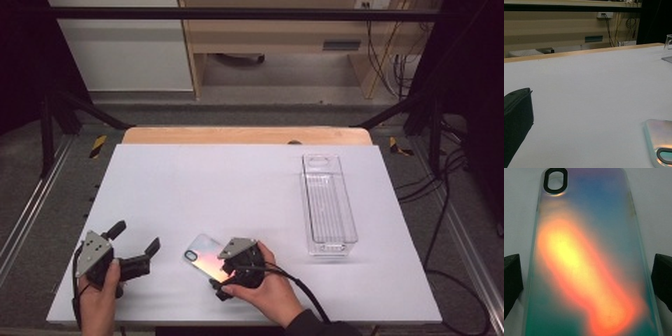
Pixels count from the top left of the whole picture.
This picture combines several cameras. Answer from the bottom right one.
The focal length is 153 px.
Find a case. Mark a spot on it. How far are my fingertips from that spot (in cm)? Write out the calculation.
Where the fingertips would meet: at (585, 260), depth ≈ 11.2 cm
Case: at (587, 259), depth ≈ 9.2 cm
Forward = object depth - fingertip depth = 9.2 - 11.2 = -2.0 cm
Right of the fingertips ≈ 0.0 cm
Down from the fingertips ≈ -0.2 cm
Total distance = sqrt(forward^2 + right^2 + down^2) = sqrt((-2.0)^2 + 0.0^2 + (-0.2)^2) = 2.0 cm
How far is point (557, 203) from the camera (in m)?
0.110
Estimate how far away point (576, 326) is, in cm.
7.8
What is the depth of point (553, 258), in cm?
9.4
